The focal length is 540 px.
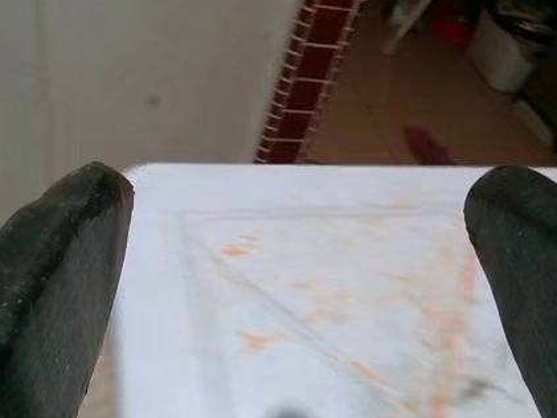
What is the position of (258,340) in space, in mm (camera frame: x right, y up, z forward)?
(-7, -45, 191)

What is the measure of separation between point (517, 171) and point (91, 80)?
0.61 m

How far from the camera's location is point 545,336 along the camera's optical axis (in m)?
0.08

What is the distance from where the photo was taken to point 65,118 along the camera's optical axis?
650mm

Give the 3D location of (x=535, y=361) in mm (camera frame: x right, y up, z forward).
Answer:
(39, -23, 85)

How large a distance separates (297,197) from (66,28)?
0.45m

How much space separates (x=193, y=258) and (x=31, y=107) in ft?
1.71

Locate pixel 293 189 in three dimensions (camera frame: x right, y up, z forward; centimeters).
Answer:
(0.6, 0.9, 24.7)

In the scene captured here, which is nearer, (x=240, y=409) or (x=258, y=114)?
(x=240, y=409)

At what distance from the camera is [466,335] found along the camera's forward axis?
0.22 meters

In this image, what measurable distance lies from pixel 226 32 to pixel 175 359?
0.51 m

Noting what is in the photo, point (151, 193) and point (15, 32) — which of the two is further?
point (15, 32)

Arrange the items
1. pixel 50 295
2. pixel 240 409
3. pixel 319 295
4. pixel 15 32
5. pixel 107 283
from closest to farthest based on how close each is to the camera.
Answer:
pixel 50 295, pixel 107 283, pixel 240 409, pixel 319 295, pixel 15 32

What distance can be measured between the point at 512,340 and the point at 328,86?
23.87 inches

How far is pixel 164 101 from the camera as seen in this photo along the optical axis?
665 millimetres

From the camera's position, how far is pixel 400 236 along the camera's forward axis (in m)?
0.24

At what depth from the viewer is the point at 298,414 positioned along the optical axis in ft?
0.58

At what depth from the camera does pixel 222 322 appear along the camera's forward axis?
19.2 cm

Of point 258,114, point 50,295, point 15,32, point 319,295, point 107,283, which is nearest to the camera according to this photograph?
point 50,295

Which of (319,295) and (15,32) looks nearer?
(319,295)

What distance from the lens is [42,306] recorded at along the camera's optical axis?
2.47 inches

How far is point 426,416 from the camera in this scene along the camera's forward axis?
189 mm
